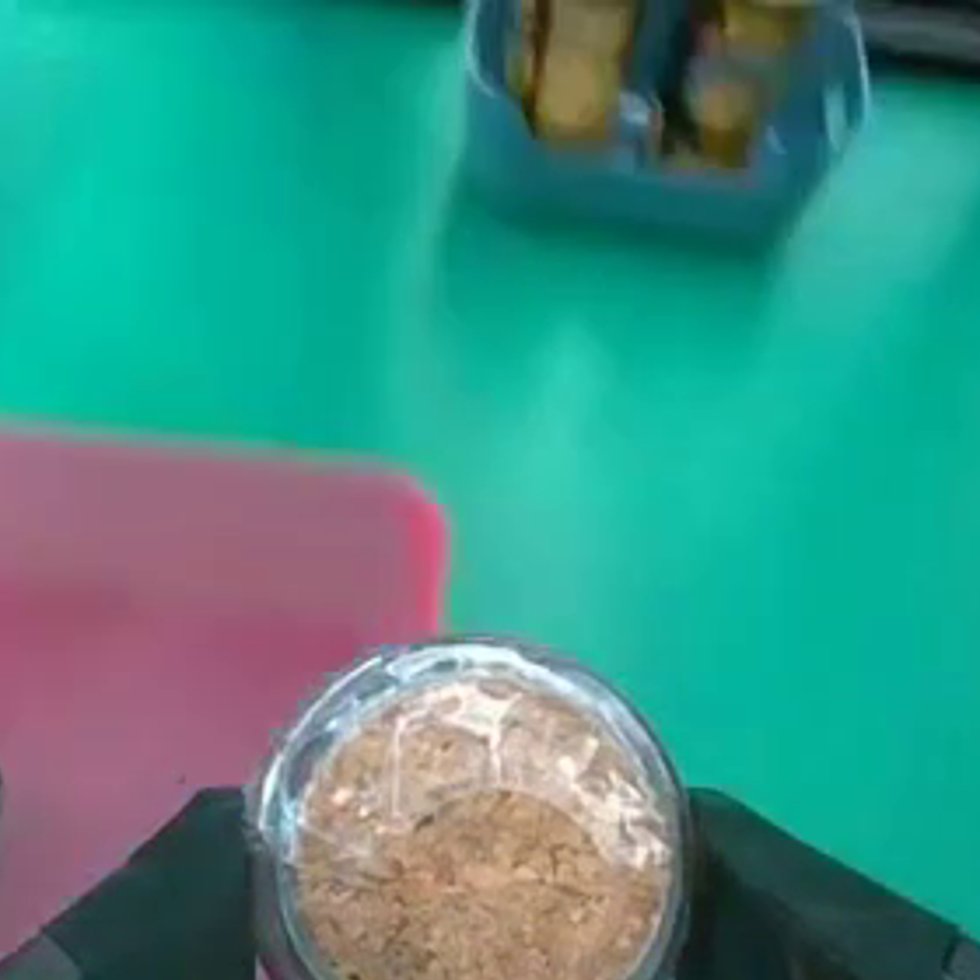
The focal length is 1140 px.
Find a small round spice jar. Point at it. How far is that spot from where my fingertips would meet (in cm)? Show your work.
Where the fingertips would meet: at (469, 839), depth ≈ 11.0 cm
Small round spice jar: at (467, 803), depth ≈ 9.1 cm
Ahead = object depth - fingertip depth = 9.1 - 11.0 = -1.9 cm
Right of the fingertips ≈ -0.2 cm
Down from the fingertips ≈ -0.6 cm
Distance = √(ahead² + right² + down²) = √((-1.9)² + (-0.2)² + (-0.6)²) = 2.0 cm
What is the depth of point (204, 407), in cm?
41.3
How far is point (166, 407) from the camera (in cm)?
41.2
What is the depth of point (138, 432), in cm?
40.5
